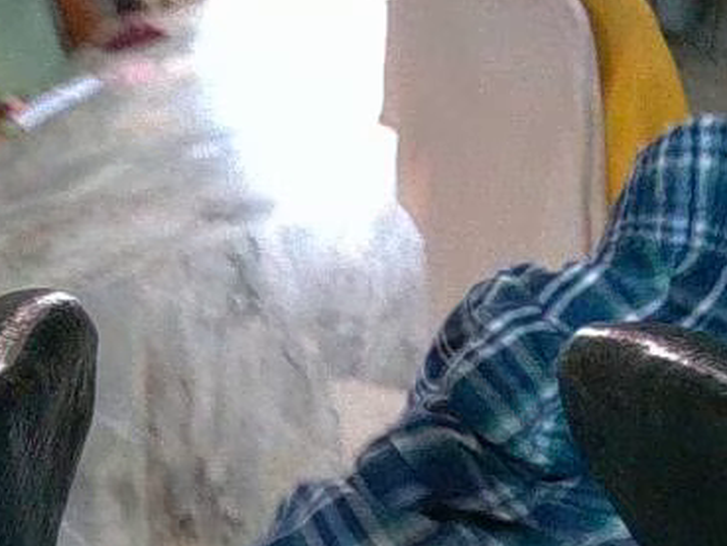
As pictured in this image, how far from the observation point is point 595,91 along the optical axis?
60.6cm

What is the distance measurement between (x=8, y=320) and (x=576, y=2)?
582mm

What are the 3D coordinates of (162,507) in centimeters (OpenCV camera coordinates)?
(-28.3, 33.1, 109.4)

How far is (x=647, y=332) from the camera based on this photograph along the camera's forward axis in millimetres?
94

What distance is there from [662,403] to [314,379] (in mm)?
1170

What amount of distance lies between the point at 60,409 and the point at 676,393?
0.065 m

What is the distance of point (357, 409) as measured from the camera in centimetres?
118.6

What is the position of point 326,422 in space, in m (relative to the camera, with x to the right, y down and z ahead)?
(-0.057, 0.222, 1.174)

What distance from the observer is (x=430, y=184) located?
89.8 centimetres

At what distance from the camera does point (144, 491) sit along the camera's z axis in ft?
3.662

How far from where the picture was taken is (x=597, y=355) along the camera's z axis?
0.322ft

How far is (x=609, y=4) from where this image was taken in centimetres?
59.5

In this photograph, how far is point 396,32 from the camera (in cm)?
89.7

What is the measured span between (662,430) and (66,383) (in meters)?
0.064

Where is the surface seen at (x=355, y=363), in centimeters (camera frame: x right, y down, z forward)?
(-1.4, 14.3, 125.5)

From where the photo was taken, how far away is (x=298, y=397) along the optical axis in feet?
3.988

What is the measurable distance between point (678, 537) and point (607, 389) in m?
0.018
